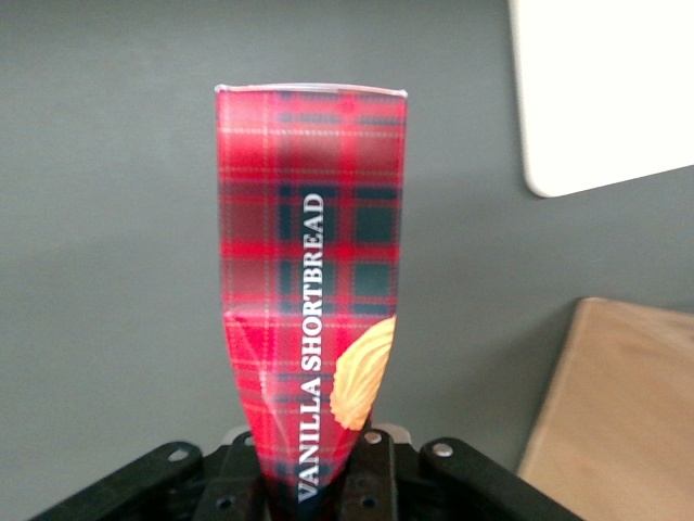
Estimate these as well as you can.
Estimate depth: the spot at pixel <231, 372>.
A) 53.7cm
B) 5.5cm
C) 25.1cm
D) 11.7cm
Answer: A)
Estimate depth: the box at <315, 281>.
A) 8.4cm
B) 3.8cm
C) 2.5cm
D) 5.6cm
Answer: A)
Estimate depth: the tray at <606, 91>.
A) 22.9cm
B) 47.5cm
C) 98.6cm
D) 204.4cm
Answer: B)
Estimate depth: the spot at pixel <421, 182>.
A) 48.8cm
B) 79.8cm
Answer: A)
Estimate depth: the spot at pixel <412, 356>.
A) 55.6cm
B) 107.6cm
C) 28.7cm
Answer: A)
